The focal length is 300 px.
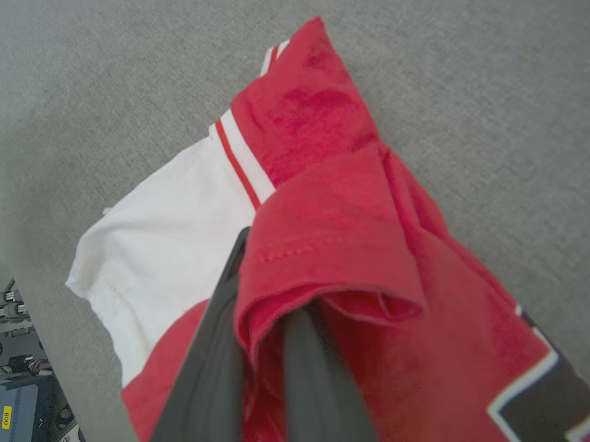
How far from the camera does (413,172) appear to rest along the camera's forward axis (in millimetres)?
143

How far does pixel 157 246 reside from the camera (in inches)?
5.60

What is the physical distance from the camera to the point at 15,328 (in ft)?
1.339

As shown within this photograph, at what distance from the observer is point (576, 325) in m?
0.120

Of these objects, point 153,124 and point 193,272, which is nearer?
point 193,272

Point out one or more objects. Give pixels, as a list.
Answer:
- red hem [337, 258]

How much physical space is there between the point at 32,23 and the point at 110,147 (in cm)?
19.3

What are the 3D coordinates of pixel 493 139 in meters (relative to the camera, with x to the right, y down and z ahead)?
(0.088, -0.037, 0.141)

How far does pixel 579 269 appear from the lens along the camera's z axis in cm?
12.3

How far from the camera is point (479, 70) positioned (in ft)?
0.491

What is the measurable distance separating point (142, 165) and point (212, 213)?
0.253ft

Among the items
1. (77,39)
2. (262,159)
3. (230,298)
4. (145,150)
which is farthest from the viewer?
(77,39)

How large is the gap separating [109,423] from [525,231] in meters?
0.234

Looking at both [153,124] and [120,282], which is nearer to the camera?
[120,282]

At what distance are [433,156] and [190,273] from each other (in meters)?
0.125

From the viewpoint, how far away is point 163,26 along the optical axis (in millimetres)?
200

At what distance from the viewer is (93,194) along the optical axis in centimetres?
18.6

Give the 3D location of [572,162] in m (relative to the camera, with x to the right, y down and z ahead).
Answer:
(0.116, -0.025, 0.133)
